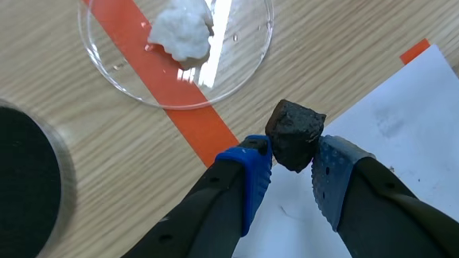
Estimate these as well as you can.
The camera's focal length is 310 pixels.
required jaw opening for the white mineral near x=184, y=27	2.5 centimetres.
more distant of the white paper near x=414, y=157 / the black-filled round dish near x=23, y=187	The white paper.
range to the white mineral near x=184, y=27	14.2 centimetres.
